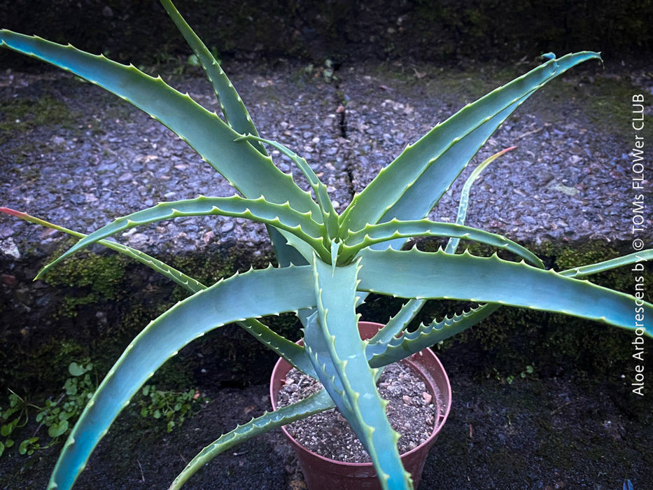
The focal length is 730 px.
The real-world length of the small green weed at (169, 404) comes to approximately six centimetres.
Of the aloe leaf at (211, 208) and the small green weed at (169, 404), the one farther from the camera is the small green weed.
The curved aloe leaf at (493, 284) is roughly two centimetres across.
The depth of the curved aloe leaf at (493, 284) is thirty-seven centimetres.
